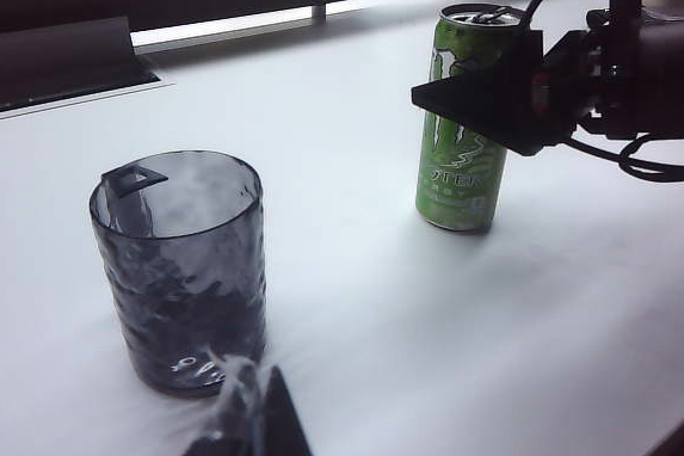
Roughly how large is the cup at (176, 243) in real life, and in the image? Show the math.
Actual size ≈ 11.9 cm
Edges: (174, 152), (181, 394)
Apparent size = √((181 - 174)² + (394 - 152)²) = 242 px
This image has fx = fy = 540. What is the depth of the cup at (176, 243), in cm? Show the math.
Distance = focal length × actual size / apparent size = 540 × 11.9 / 242 = 26.6 cm
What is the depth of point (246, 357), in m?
0.271
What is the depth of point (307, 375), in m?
0.276
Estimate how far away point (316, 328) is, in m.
0.303
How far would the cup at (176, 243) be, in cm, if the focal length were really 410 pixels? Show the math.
Distance = focal length × actual size / apparent size = 410 × 11.9 / 242 = 20.2 cm
